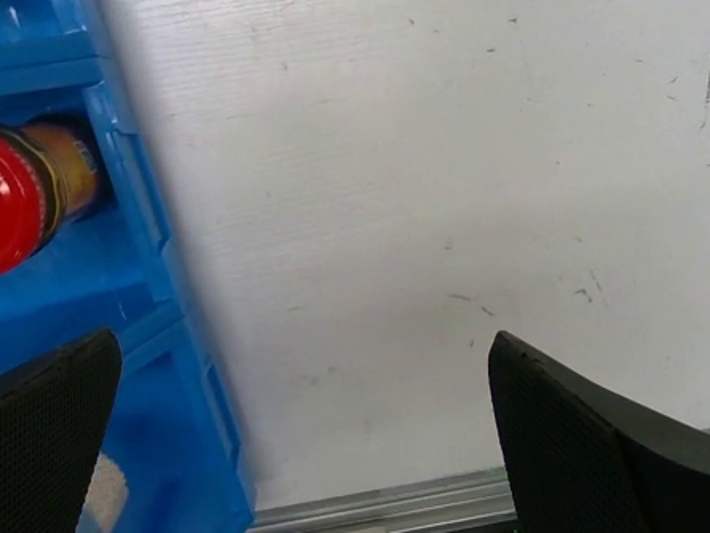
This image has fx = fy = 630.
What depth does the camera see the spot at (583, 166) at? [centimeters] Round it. 42 cm
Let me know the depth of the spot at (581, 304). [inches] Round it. 17 in
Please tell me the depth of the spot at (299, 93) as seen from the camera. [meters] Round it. 0.39 m
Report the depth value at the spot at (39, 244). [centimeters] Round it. 28 cm
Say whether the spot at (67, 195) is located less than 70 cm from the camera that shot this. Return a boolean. true
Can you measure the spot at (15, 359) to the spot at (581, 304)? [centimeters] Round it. 36 cm
